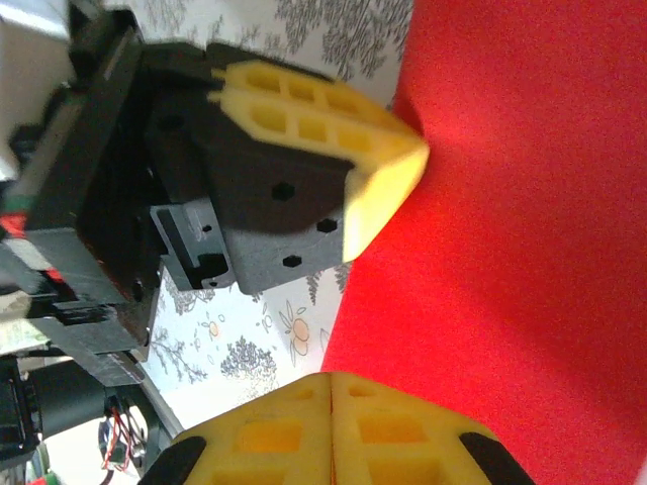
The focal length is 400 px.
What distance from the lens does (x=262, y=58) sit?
12.0 cm

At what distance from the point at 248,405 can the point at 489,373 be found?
0.268 ft

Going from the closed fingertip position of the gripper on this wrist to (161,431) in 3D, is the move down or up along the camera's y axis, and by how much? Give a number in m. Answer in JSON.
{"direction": "down", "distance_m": 0.120}

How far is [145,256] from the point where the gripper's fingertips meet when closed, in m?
0.055

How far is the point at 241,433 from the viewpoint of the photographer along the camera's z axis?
6.7cm

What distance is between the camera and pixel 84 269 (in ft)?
0.238

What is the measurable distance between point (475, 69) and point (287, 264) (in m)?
0.079

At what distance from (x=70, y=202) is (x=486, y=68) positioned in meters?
0.109

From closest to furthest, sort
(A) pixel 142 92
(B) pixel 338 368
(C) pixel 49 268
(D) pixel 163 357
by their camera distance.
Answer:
1. (C) pixel 49 268
2. (A) pixel 142 92
3. (B) pixel 338 368
4. (D) pixel 163 357

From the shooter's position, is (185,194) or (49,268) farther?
(185,194)

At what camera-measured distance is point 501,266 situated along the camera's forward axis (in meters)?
0.116

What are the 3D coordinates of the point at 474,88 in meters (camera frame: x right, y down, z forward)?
(0.043, -0.045, 0.115)

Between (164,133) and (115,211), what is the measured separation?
0.021m

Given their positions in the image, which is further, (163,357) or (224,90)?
(163,357)

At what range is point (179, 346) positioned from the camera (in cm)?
27.8

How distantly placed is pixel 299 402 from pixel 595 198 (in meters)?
0.086

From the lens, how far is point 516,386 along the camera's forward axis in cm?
11.6

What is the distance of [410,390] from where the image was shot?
0.468 feet

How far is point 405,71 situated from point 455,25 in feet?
0.064

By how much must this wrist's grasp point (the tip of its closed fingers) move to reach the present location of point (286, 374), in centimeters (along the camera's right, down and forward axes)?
(-2.1, 3.0, 10.1)

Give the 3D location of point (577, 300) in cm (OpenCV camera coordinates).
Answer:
(6.6, 1.5, 10.3)

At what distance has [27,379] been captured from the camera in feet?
1.090

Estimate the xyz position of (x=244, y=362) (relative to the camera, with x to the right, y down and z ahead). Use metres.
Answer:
(-0.046, 0.067, 0.221)

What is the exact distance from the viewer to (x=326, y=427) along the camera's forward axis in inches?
2.61

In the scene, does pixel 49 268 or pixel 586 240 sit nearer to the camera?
pixel 49 268

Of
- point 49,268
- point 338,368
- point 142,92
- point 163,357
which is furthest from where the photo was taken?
point 163,357

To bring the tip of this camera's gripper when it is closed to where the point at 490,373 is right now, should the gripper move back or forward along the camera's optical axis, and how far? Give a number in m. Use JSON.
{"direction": "forward", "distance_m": 0.028}
